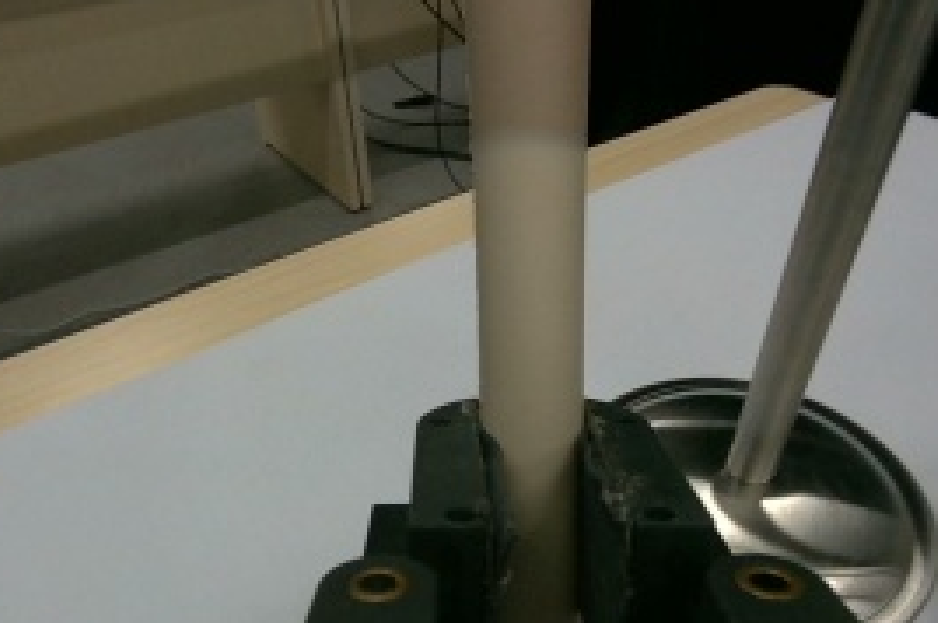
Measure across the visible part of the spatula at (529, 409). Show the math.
Real span ≈ 1.3 cm
Opposite edges: (479, 409), (581, 409)
Span in pixels = 581 - 479 = 102 px
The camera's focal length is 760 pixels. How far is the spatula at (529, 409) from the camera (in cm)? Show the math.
Distance from the camera = focal length · real span / span in pixels = 760 · 1.3 / 102 = 9.7 cm
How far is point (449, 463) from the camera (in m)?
0.090
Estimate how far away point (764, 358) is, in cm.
25.7
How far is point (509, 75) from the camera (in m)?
0.082
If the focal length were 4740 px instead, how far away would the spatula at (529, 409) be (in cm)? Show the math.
Distance from the camera = focal length · real span / span in pixels = 4740 · 1.3 / 102 = 60.4 cm
